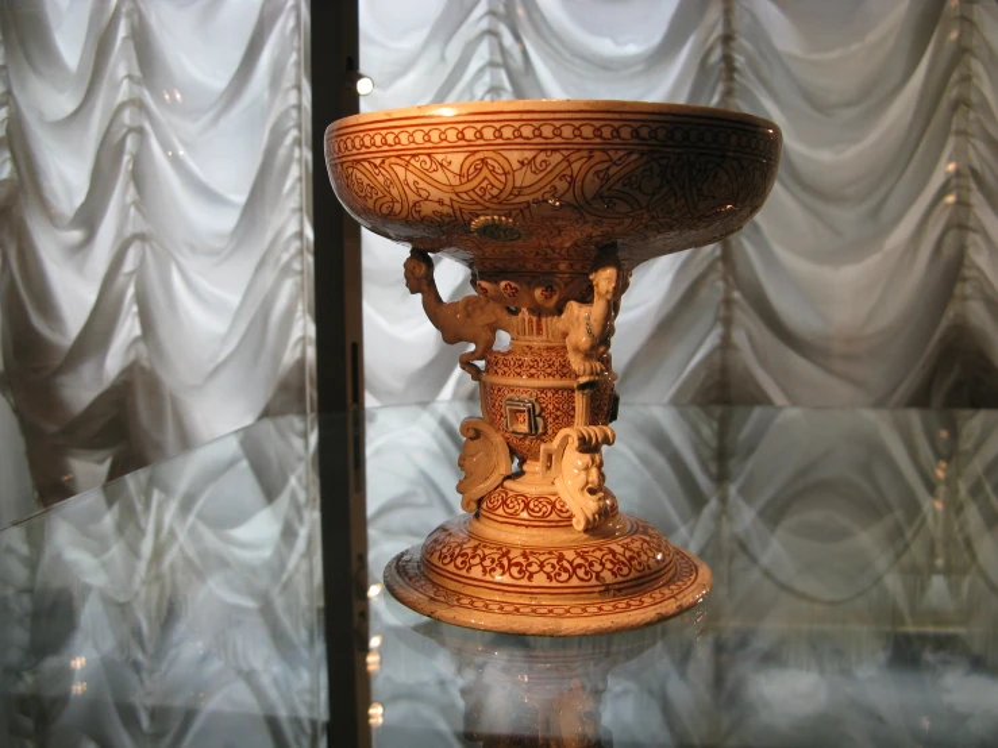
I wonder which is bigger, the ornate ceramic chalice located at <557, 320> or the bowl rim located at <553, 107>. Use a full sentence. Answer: Of the ornate ceramic chalice located at <557, 320> and the bowl rim located at <553, 107>, the bigger one in real life is the ornate ceramic chalice.
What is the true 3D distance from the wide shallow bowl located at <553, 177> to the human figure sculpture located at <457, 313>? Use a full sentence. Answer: The estimated distance from the human figure sculpture located at <457, 313> to the wide shallow bowl located at <553, 177> is 93 mm.
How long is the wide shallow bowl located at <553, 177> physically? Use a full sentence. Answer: Lengthwise, the wide shallow bowl located at <553, 177> comes in at around 138 mm.
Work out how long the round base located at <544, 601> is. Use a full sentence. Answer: At its longest, the round base located at <544, 601> measures roughly 102 mm.
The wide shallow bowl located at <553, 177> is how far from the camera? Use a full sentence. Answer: The wide shallow bowl located at <553, 177> is at a depth of 428 mm.
